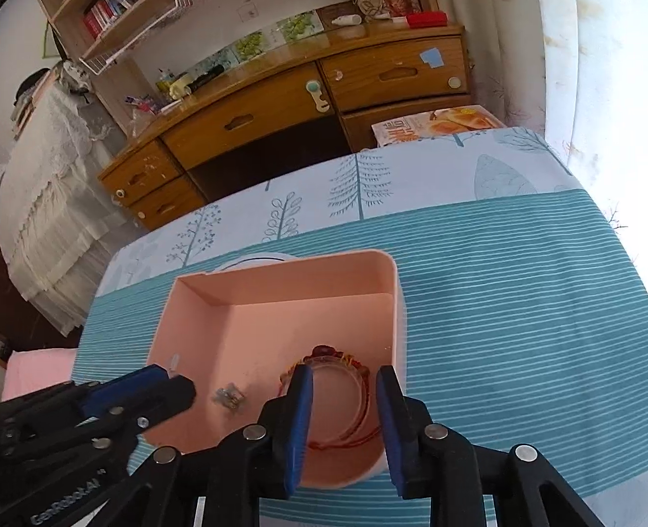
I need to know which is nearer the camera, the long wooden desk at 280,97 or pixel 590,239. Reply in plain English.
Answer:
In this photo, of the long wooden desk at 280,97 and pixel 590,239, the one closer to the camera is pixel 590,239.
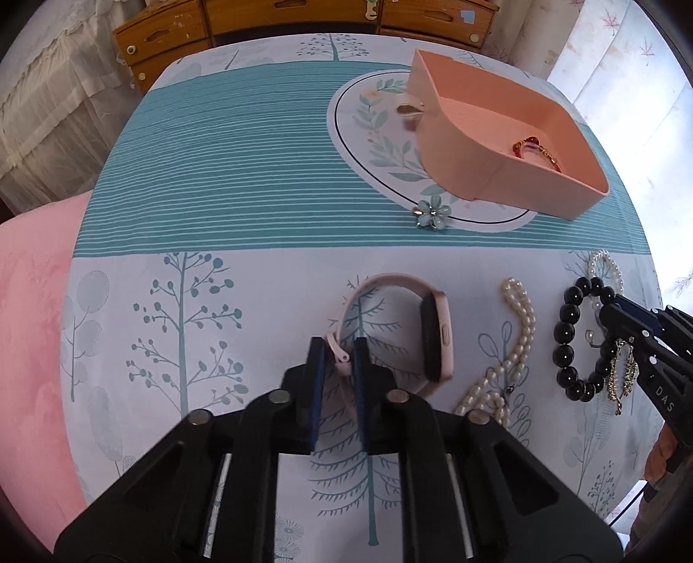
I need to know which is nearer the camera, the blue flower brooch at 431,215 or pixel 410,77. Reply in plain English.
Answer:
In this photo, of the blue flower brooch at 431,215 and pixel 410,77, the one closer to the camera is the blue flower brooch at 431,215.
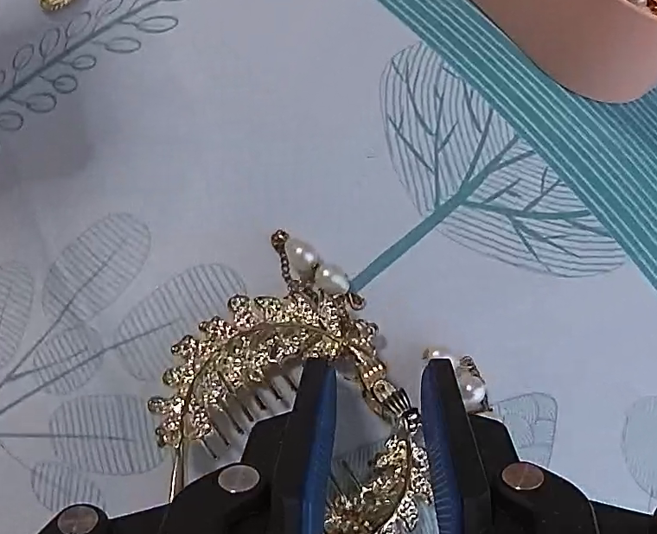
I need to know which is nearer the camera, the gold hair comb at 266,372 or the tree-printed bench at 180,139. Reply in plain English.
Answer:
In this photo, of the gold hair comb at 266,372 and the tree-printed bench at 180,139, the one closer to the camera is the gold hair comb.
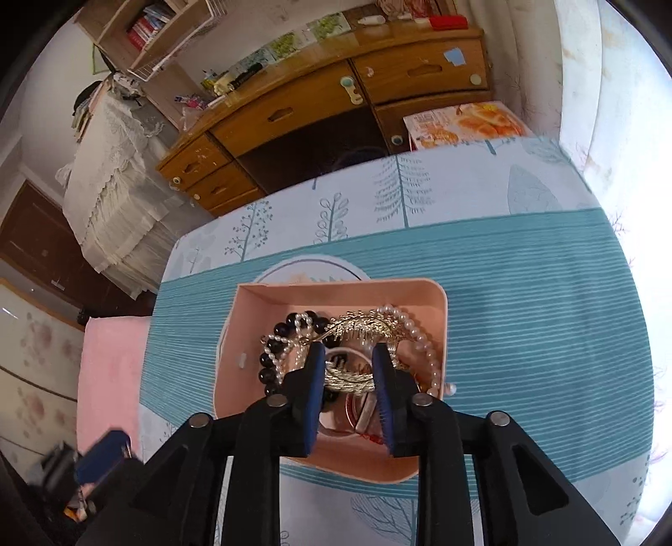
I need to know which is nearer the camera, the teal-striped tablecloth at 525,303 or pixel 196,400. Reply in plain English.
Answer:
In this photo, of the teal-striped tablecloth at 525,303 and pixel 196,400, the one closer to the camera is the teal-striped tablecloth at 525,303.
